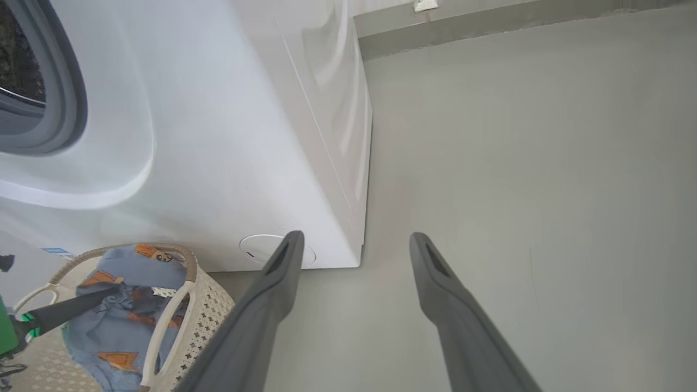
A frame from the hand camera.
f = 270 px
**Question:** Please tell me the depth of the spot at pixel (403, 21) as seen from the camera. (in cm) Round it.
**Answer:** about 76cm

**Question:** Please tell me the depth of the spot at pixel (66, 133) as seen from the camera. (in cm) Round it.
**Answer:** about 25cm

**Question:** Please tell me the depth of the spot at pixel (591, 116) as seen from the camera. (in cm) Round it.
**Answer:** about 47cm

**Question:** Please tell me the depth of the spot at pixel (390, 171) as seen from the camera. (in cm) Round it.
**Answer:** about 52cm

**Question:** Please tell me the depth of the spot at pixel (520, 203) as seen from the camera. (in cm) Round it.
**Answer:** about 41cm

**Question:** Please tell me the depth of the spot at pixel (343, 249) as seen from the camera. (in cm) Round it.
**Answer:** about 35cm

